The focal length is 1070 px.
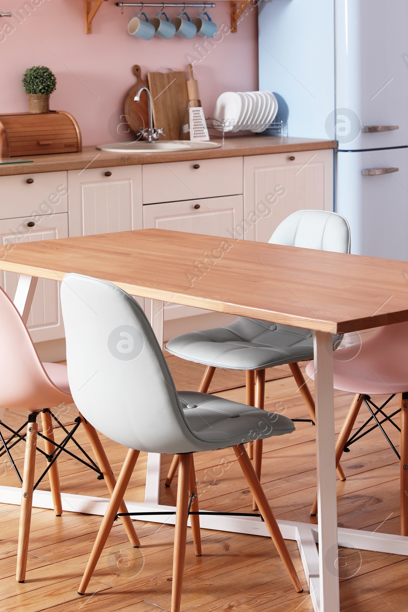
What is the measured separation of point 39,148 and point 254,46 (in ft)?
5.33

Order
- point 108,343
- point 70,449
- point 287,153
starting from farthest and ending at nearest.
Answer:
point 287,153
point 70,449
point 108,343

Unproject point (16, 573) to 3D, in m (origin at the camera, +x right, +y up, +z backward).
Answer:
(-0.44, -0.62, -2.55)

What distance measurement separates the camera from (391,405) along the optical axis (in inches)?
153

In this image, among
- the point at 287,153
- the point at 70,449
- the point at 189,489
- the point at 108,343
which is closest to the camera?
the point at 108,343

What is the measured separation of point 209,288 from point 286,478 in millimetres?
964

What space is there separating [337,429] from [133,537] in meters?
1.11

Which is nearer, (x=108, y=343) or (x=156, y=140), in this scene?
(x=108, y=343)

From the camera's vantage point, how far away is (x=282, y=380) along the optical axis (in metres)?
4.21

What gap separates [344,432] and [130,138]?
2.62 m

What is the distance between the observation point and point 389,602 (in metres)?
2.37

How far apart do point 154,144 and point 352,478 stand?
2.30 metres

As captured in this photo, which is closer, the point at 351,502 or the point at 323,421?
the point at 323,421

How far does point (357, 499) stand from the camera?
297 cm

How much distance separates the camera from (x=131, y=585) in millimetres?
2481

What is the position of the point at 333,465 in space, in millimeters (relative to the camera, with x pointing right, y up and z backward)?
(265, -327, -2208)

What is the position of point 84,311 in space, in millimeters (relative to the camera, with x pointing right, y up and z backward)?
(-244, -11, -2199)

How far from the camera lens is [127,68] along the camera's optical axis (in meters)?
5.08

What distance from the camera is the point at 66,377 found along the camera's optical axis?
8.93 feet

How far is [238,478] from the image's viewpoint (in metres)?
3.15

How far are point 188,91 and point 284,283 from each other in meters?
2.97

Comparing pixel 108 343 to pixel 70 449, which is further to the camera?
pixel 70 449

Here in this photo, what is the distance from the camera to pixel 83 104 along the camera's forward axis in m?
4.95
